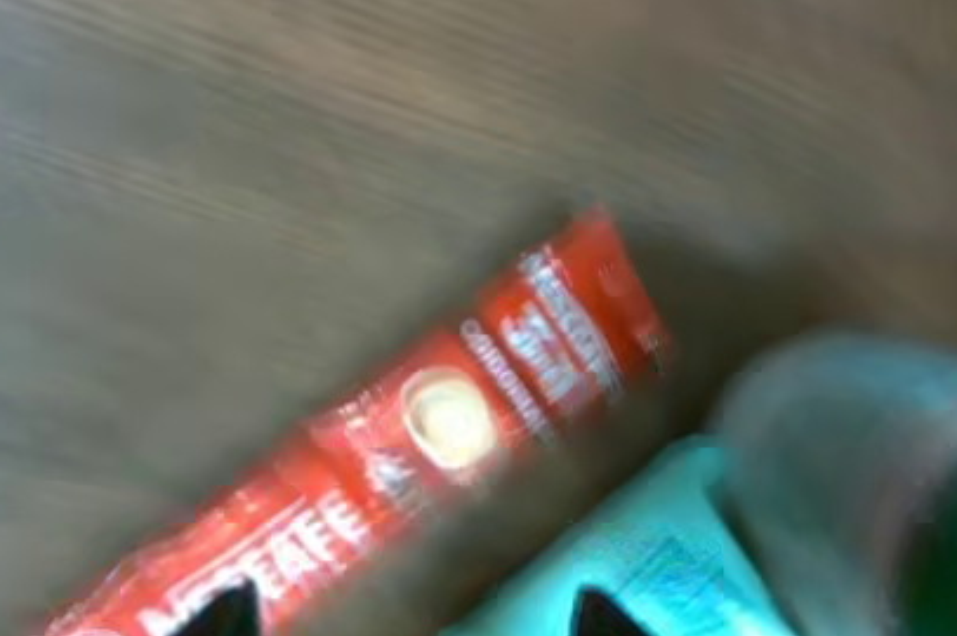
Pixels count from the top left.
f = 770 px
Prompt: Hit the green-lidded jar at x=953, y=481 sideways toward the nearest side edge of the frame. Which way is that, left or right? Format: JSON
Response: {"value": "right"}

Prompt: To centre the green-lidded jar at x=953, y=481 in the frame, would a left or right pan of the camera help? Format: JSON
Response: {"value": "right"}

